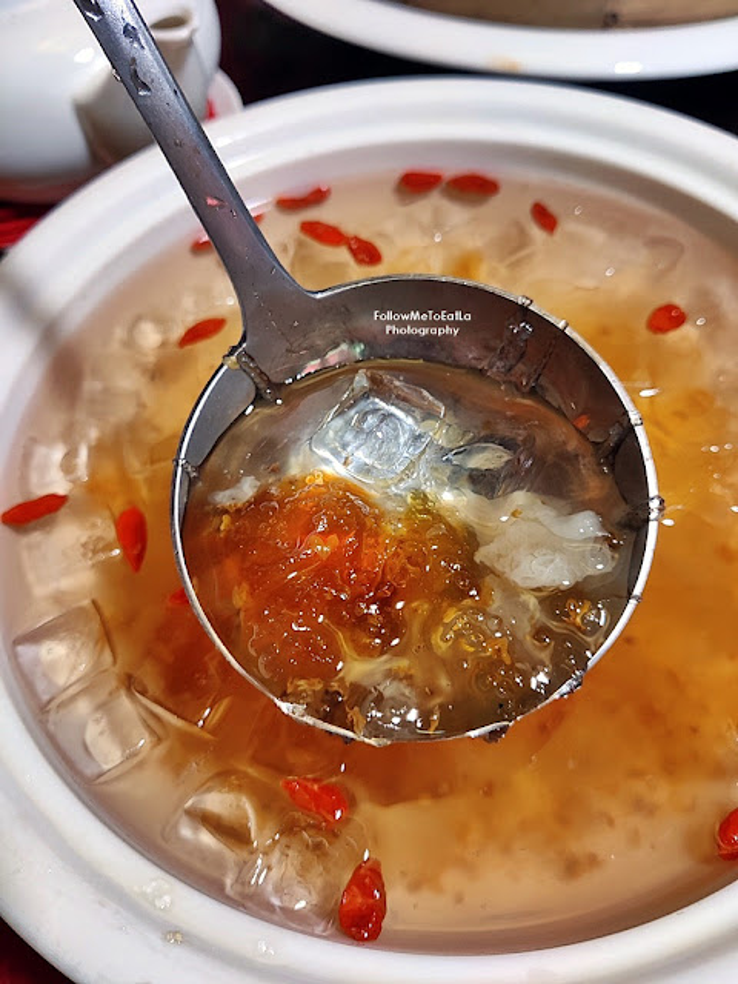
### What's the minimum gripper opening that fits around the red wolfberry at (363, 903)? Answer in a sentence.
I'd put it at 0.009 m.

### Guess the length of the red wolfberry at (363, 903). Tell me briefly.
Around 0.016 m long.

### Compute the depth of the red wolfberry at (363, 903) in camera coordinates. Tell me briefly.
Roughly 0.247 m.

